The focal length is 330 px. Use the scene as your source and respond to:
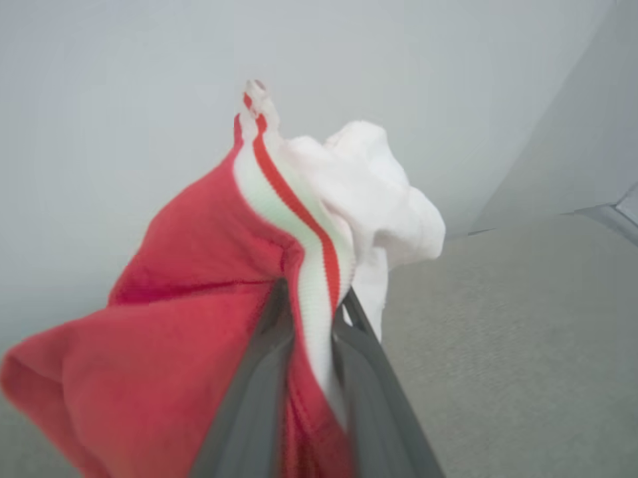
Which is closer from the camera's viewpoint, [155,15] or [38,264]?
[155,15]

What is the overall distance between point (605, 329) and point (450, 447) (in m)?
0.305

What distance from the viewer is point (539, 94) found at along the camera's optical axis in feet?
1.790

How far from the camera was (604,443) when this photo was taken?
0.291 metres

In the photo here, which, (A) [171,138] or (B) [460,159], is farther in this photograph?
(B) [460,159]

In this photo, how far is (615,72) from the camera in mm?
603

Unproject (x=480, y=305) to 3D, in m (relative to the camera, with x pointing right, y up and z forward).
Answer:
(0.203, -0.083, 0.403)

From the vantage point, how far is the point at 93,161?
1.084ft

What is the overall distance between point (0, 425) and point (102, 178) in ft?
0.782

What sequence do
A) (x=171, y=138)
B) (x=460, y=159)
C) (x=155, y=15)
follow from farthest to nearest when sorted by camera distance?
(x=460, y=159) > (x=171, y=138) > (x=155, y=15)

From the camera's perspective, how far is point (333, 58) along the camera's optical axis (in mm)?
355

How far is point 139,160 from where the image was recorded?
0.348m

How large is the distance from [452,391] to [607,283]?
38.0 cm

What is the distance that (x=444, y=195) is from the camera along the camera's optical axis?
0.625 meters

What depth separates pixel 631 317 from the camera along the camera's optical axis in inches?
17.38

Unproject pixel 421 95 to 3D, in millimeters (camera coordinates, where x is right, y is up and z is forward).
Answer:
(137, 191, 441)

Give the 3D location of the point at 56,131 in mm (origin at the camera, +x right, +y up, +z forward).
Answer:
(-244, 100, 299)

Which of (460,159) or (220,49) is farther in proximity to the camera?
(460,159)

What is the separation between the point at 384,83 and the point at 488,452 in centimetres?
40.4

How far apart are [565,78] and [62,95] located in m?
0.714

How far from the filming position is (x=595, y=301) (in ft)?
1.469

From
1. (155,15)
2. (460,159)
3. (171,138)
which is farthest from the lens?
(460,159)

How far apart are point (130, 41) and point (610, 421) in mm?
575
